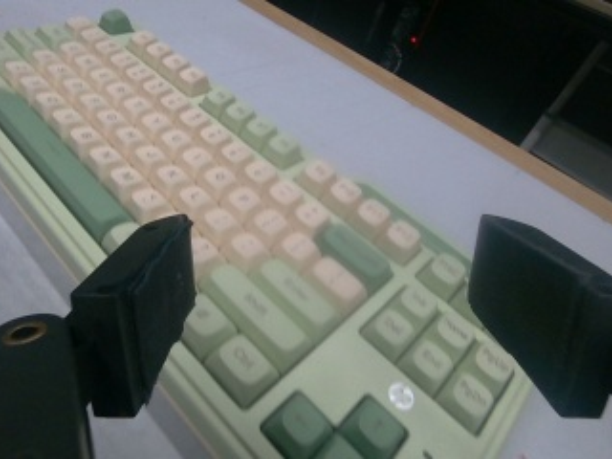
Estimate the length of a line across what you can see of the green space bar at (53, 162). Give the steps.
Actual size: about 1.8 cm
Opposite edges: (40, 174), (69, 149)
Size in the image = sqrt((69 - 40)^2 + (174 - 149)^2) = 38 px
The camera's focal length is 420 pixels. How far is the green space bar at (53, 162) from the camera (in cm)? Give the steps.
Distance = focal length * actual size / size in the image = 420 * 1.8 / 38 = 19.9 cm
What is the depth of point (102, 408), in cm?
7.0
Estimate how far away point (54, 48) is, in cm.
26.9
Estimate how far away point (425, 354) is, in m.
0.17
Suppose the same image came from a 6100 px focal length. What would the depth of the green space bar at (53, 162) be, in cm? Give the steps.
Distance = focal length * actual size / size in the image = 6100 * 1.8 / 38 = 288.9 cm
